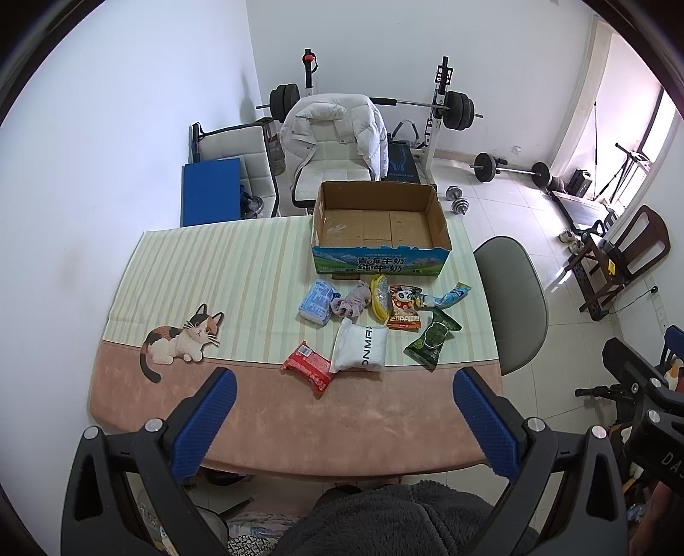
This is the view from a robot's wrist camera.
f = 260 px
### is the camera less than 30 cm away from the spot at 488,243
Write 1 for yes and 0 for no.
0

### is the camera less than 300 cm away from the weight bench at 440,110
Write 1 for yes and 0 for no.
1

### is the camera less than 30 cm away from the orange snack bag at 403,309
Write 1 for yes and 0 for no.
0

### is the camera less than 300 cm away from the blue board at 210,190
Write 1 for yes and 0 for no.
1

